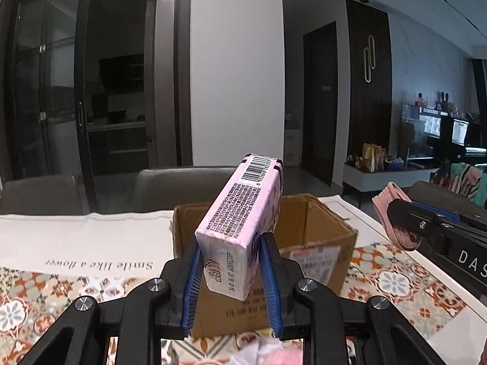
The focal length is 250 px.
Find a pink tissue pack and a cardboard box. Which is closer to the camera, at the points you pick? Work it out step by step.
Pink tissue pack: at (244, 211), depth ≈ 11.1 cm
Cardboard box: at (310, 234), depth ≈ 40.5 cm
Comparison: 11.1 < 40.5
Closer to the camera: pink tissue pack
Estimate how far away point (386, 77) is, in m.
2.263
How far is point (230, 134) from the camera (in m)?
1.469
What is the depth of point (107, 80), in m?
3.033
